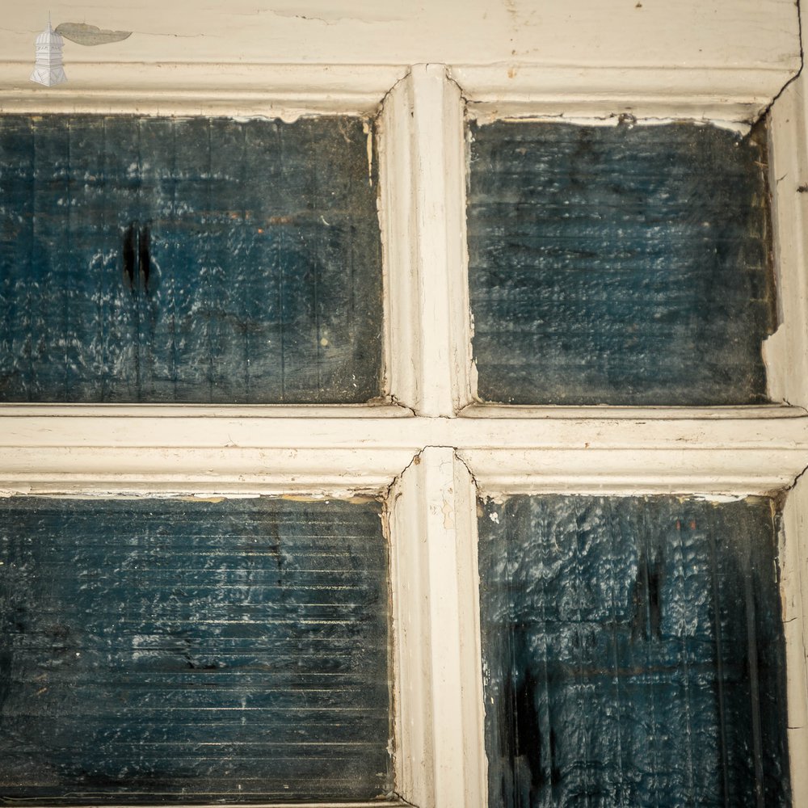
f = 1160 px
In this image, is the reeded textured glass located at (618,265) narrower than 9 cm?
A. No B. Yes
A. No

